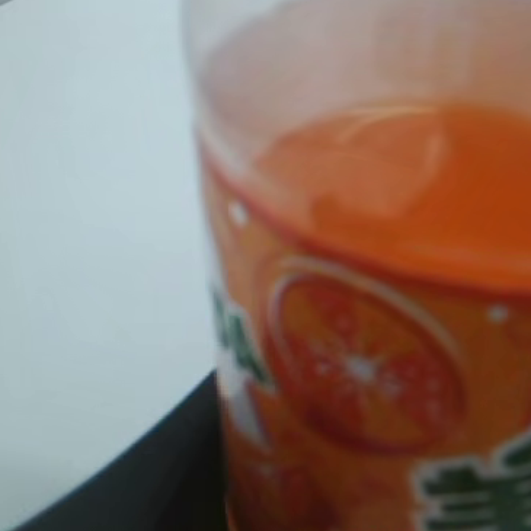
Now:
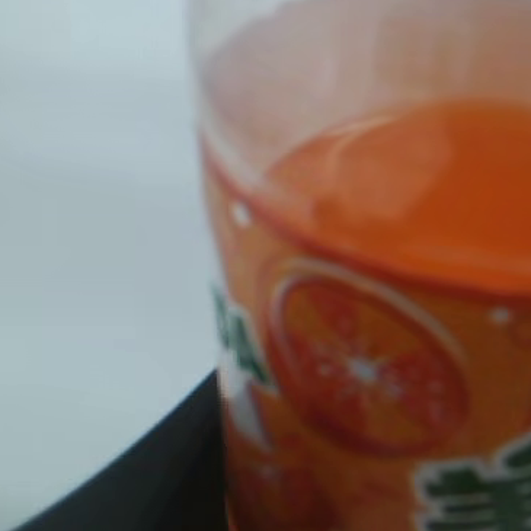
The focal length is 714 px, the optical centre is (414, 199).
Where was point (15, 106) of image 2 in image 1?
[107, 89]
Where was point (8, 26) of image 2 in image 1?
[102, 11]
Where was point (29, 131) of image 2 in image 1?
[120, 113]
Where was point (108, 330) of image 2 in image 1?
[189, 311]
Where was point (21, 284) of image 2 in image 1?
[109, 260]
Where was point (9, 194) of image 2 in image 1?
[100, 172]
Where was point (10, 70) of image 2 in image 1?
[104, 54]
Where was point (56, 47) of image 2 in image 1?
[146, 33]
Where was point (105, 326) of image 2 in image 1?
[186, 306]
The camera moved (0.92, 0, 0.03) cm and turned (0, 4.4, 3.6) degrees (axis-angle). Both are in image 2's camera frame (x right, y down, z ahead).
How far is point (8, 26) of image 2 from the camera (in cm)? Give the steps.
In image 1: (102, 11)
Lens distortion: small
Corrected for the turn = (102, 11) rotated by (0, -4.4, -3.6) degrees = (22, 26)
Parallax in x = 22 - 8 = 14 px
Pixels from centre = 22 - 414 = -392 px
Depth = (focal length * move right - pixels from centre * move ahead) / parallax = (714 * 0.92 - (-392) * 0.03) / 14 = (656.88 - (-11.76)) / 14 = 668.64 / 14 = 47.8 cm
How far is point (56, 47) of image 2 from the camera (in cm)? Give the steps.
In image 1: (146, 33)
Lens distortion: small
Corrected for the turn = (146, 33) rotated by (0, -4.4, -3.6) degrees = (71, 47)
Parallax in x = 71 - 56 = 15 px
Pixels from centre = 71 - 414 = -343 px
Depth = (focal length * move right - pixels from centre * move ahead) / parallax = (714 * 0.92 - (-343) * 0.03) / 15 = (656.88 - (-10.29)) / 15 = 667.17 / 15 = 44.5 cm
